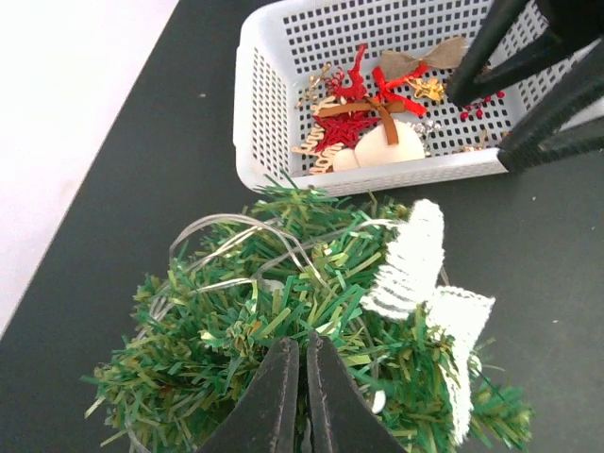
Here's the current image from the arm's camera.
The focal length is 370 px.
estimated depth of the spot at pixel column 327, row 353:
8.1 cm
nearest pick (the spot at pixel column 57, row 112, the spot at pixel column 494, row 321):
the spot at pixel column 494, row 321
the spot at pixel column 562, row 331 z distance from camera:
34.7 cm
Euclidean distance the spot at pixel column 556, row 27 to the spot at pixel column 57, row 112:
57.0 cm
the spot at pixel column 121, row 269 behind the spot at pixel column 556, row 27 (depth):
29.4 cm
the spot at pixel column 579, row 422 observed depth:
31.9 cm
